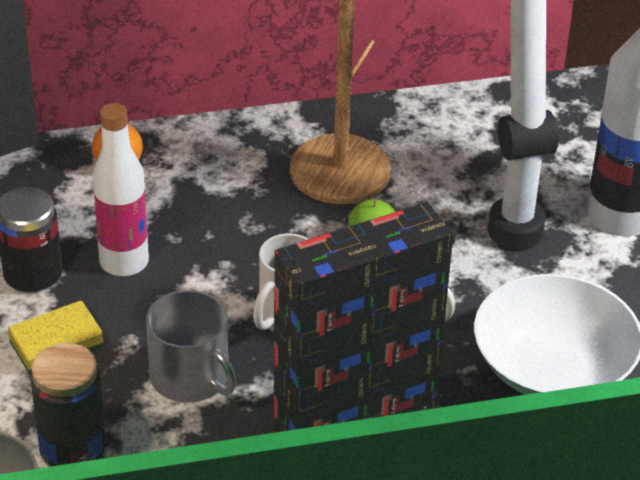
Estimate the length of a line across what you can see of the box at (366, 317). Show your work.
Physical span ≈ 18.7 cm
Edge pixels: (274, 316), (444, 318)
Span in the image = √((444 − 274)² + (318 − 316)²) = 170 px
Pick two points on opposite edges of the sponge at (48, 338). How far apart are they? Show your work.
Physical span ≈ 9.7 cm
Edge pixels: (15, 351), (95, 321)
Span in the image = √((95 − 15)² + (351 − 321)²) = 85 px
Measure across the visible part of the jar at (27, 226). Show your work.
Physical span ≈ 12.7 cm
Edge pixels: (23, 187), (34, 291)
Span in the image = √((34 − 23)² + (291 − 187)²) = 105 px
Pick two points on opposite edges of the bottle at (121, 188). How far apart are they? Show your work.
Physical span ≈ 5.8 cm
Edge pixels: (94, 191), (144, 187)
Span in the image = √((144 − 94)² + (191 − 187)²) = 50 px
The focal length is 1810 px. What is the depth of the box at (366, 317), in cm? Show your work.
Distance from the camera = focal length × physical span / span in the image = 1810 × 18.7 / 170 = 199.1 cm
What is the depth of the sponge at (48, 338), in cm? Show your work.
Distance from the camera = focal length × physical span / span in the image = 1810 × 9.7 / 85 = 206.6 cm
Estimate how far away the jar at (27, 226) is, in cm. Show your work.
Distance from the camera = focal length × physical span / span in the image = 1810 × 12.7 / 105 = 218.9 cm
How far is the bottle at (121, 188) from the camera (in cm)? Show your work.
Distance from the camera = focal length × physical span / span in the image = 1810 × 5.8 / 50 = 210.0 cm
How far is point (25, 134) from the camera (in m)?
2.16
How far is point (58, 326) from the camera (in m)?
2.09
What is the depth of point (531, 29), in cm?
207.2
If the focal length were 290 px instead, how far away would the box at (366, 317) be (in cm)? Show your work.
Distance from the camera = focal length × physical span / span in the image = 290 × 18.7 / 170 = 31.9 cm
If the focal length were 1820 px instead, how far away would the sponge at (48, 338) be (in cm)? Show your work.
Distance from the camera = focal length × physical span / span in the image = 1820 × 9.7 / 85 = 207.7 cm
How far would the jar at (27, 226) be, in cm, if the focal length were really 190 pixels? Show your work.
Distance from the camera = focal length × physical span / span in the image = 190 × 12.7 / 105 = 23.0 cm
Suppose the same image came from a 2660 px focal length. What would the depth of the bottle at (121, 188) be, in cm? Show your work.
Distance from the camera = focal length × physical span / span in the image = 2660 × 5.8 / 50 = 308.6 cm
